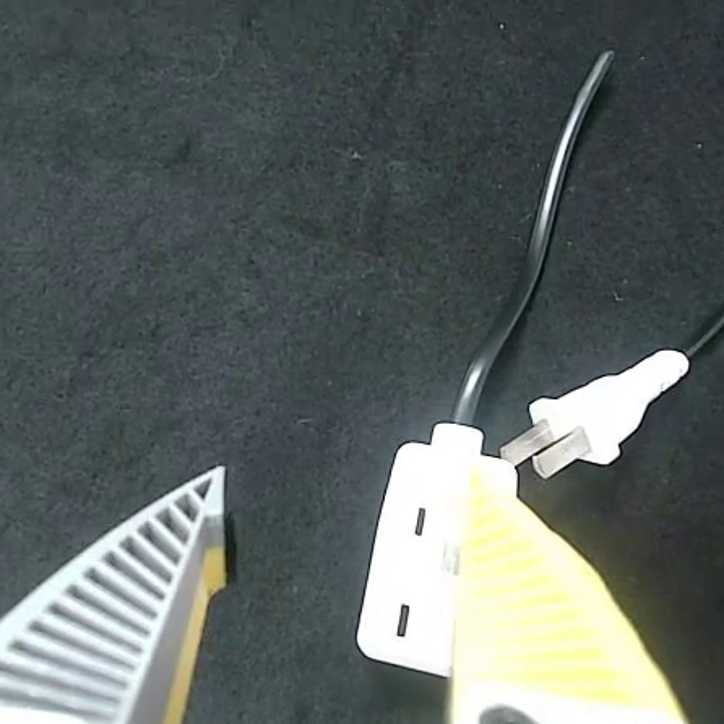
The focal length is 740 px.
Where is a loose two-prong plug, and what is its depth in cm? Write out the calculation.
Pixel: (596, 418)
Edge pixels: (585, 385), (615, 459)
Apparent size = √((615 - 585)² + (459 - 385)²) = 80 px
Physical size ≈ 2.0 cm
Depth = focal length × physical size / apparent size = 740 × 2.0 / 80 = 18.5 cm
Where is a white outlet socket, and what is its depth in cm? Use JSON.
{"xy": [418, 549], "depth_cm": 16.0}
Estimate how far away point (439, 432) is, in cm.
17.6
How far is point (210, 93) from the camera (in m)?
0.227
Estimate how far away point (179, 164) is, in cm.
21.8
